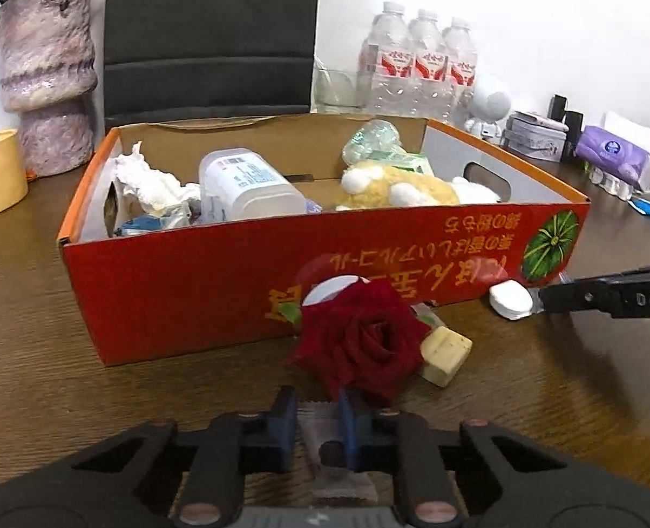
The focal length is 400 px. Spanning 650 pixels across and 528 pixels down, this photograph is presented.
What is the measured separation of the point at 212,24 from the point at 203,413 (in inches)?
16.84

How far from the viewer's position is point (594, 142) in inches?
23.04

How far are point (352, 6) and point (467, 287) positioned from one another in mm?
510

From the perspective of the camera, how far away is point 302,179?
407 millimetres

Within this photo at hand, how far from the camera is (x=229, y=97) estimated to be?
1.477 ft

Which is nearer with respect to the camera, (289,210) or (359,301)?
(359,301)

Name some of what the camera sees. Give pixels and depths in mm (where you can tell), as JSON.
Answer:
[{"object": "white oval case", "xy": [509, 298], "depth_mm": 236}, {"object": "yellow block", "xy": [445, 357], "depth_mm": 188}, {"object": "clear wrapper", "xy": [321, 430]}, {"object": "orange-red cardboard box", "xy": [192, 286], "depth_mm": 169}]

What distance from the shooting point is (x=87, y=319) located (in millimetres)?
157

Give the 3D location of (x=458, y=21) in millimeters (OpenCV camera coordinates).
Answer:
(220, -406, 556)

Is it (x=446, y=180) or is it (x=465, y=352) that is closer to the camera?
(x=465, y=352)

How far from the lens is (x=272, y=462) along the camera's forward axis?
87 mm

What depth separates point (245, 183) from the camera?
210mm

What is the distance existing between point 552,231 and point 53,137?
0.527 metres

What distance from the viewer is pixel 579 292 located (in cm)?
20.8

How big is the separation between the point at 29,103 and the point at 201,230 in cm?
39.4

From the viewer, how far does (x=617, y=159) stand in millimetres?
552

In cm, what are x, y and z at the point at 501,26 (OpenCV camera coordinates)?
(33.0, -45.2, 61.1)

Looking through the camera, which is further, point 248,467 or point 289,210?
point 289,210
